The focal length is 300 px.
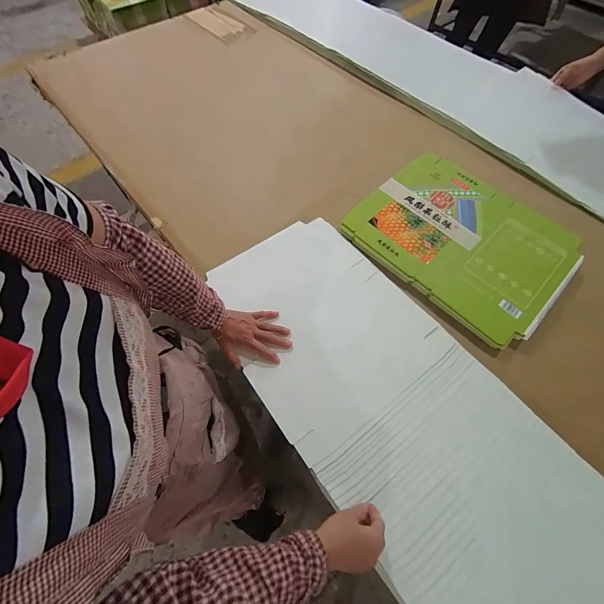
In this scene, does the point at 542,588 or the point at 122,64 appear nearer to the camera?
the point at 542,588

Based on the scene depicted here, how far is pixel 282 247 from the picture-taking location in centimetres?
73.5

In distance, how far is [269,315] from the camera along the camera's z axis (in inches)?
25.61

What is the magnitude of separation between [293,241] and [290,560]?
0.605m

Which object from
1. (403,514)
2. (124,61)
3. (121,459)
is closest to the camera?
(121,459)

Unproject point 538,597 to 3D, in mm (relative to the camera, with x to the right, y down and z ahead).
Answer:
(373, 466, 465)

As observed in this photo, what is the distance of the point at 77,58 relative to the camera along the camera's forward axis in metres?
1.198

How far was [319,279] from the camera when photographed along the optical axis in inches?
28.05

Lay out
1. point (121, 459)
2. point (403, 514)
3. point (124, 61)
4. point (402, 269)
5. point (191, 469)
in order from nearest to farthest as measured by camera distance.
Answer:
point (121, 459) < point (191, 469) < point (403, 514) < point (402, 269) < point (124, 61)

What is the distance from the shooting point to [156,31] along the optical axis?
4.082 ft

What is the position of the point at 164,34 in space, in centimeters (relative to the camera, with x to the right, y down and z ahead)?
(-58.1, -113.0, 124.7)

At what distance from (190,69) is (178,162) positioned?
1.299 ft

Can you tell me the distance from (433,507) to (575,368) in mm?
680

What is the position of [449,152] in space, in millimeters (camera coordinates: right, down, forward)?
(506, -511, 1012)

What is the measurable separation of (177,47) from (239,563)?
172.4 centimetres

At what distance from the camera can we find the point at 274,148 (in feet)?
4.686

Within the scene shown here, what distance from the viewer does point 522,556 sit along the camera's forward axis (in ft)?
1.587

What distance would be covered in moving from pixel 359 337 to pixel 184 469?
1.434 ft

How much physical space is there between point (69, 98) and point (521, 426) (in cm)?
194.5

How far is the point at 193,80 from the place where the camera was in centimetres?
127.7

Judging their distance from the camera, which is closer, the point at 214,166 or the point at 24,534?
the point at 24,534

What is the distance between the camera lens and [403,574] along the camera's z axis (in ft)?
1.503

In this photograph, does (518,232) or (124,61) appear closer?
(518,232)
